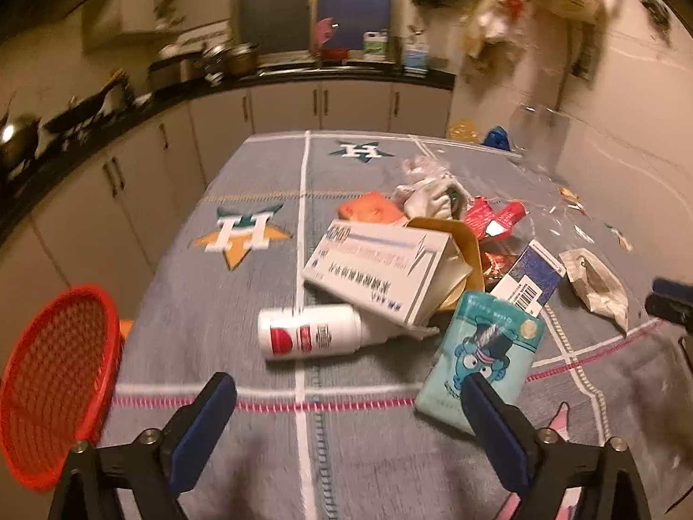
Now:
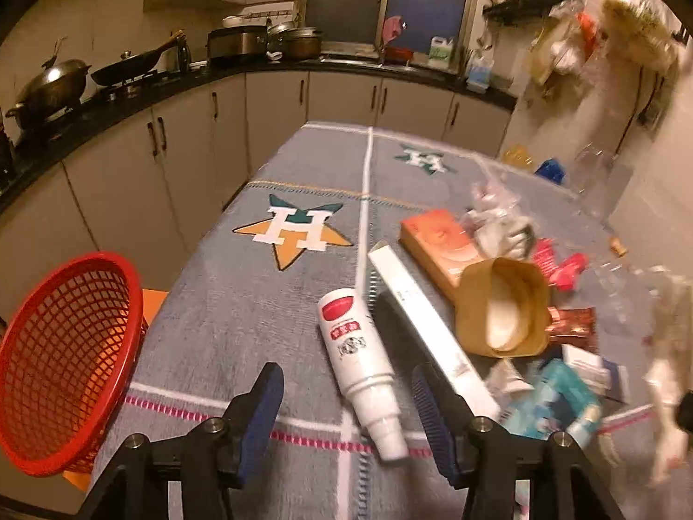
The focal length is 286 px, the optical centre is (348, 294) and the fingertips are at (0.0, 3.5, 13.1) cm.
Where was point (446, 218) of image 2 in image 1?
[379, 198]
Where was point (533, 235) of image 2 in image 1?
[460, 194]
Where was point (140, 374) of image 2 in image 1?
[123, 378]
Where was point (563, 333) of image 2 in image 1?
[500, 274]
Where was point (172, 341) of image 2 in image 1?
[146, 346]
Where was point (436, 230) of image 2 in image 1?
[370, 210]
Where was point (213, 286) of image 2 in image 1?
[174, 294]
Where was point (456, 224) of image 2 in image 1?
[388, 201]
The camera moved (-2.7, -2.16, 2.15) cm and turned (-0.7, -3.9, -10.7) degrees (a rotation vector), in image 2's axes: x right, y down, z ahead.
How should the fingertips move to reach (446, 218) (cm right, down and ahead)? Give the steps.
Match in image 1: (379, 198)
Lens distortion: too large to triangulate
Depth by eye ≈ 23.8 cm
Right of the camera ≈ 8.7 cm
Down from the camera ≈ -6.7 cm
From the fingertips = (right, down, depth) - fingertips = (8.7, -6.7, 23.8) - (0.0, 3.5, 13.1) = (8.7, -10.2, 10.7) cm
Between the fingers? no
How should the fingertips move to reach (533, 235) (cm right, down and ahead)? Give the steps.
Match in image 1: (460, 194)
Lens distortion: too large to triangulate
Depth by eye ≈ 20.7 cm
Right of the camera ≈ 16.0 cm
Down from the camera ≈ -5.1 cm
From the fingertips = (right, down, depth) - fingertips = (16.0, -5.1, 20.7) - (0.0, 3.5, 13.1) = (16.0, -8.6, 7.6) cm
Between the fingers? no
